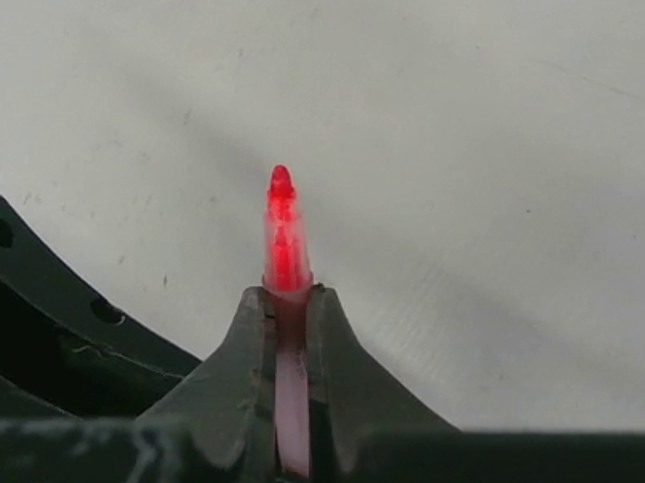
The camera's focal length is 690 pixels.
Question: Give the depth of the surface at [98, 157] relative to the camera. Measure in cm.
Answer: 39.7 cm.

Question: So how far away from us is the surface at [532, 96] in this picture? Measure in cm.
Answer: 28.2 cm.

Question: Check which of the surface at [548, 207] and the surface at [413, 37] is farther from the camera.
Answer: The surface at [413, 37].

Question: Estimate the camera's range to the surface at [74, 200]. Measure in cm.
Answer: 39.8 cm.

Question: depth of the surface at [197, 232]
Measure in cm.
Answer: 34.7 cm.

